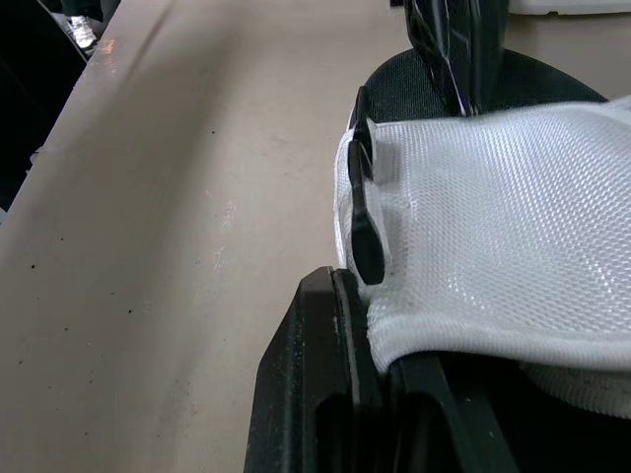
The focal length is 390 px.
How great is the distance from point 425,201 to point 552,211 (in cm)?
2.6

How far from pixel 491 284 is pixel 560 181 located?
0.035 metres

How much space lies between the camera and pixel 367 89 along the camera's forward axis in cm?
13.4

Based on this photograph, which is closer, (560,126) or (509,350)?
(509,350)

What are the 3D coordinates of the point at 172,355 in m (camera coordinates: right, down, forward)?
(-0.045, 0.036, 0.119)

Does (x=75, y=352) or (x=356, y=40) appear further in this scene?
(x=356, y=40)

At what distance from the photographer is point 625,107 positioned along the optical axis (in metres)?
0.106

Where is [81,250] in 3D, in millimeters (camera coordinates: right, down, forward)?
(-92, 4, 148)

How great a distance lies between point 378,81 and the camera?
13.5cm

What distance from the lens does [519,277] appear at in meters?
0.070

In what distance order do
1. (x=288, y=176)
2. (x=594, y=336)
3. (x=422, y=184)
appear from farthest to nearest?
(x=288, y=176) → (x=422, y=184) → (x=594, y=336)

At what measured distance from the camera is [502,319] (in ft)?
0.210

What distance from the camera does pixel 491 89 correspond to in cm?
11.8

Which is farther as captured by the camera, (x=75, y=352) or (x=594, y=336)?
(x=75, y=352)

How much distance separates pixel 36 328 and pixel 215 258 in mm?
66

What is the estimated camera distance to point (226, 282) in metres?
0.131

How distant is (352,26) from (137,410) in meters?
0.205

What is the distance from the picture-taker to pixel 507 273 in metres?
0.071

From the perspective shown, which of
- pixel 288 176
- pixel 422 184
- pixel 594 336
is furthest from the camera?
pixel 288 176

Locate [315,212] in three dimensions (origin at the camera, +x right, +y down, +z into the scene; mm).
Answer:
(-1, -10, 142)

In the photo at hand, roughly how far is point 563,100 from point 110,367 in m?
0.165

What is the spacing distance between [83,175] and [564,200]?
186 mm

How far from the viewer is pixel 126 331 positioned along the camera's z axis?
0.414 ft
